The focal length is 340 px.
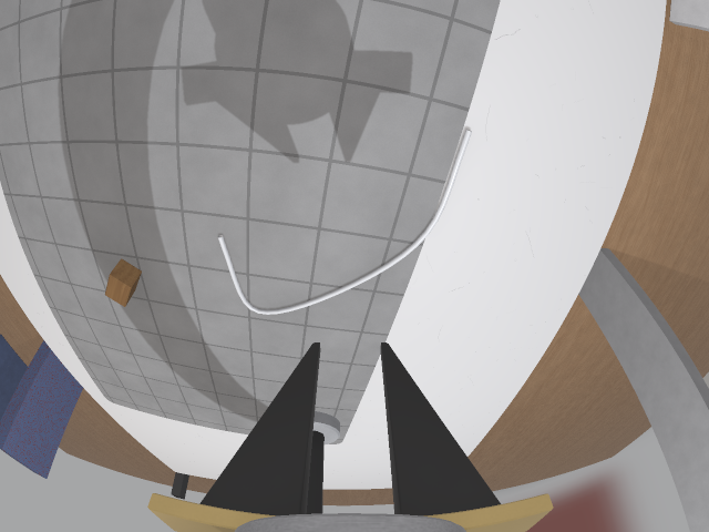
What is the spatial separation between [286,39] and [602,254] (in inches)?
54.86

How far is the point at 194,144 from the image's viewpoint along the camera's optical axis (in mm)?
208

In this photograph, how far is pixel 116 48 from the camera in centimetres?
15.6

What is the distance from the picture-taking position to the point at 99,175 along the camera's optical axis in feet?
0.705

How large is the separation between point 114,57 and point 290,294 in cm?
24.5

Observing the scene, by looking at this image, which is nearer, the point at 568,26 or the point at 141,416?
the point at 568,26

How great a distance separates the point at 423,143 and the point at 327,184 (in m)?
0.073

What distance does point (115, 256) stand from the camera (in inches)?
10.47

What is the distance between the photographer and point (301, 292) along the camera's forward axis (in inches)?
11.63

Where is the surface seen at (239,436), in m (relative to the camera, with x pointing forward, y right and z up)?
(0.505, -0.197, -0.293)

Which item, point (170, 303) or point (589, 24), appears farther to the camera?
point (170, 303)

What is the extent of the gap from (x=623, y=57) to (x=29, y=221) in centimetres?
56.0

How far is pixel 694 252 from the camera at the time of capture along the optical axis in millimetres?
1139

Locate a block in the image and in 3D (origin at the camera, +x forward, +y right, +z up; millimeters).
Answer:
[122,283], at (253, -210, -16)

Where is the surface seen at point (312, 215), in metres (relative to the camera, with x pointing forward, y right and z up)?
(0.248, -0.031, 0.038)

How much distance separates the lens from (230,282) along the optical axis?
287 mm

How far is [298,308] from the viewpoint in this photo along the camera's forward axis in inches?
11.90

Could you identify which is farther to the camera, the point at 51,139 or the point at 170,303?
the point at 170,303
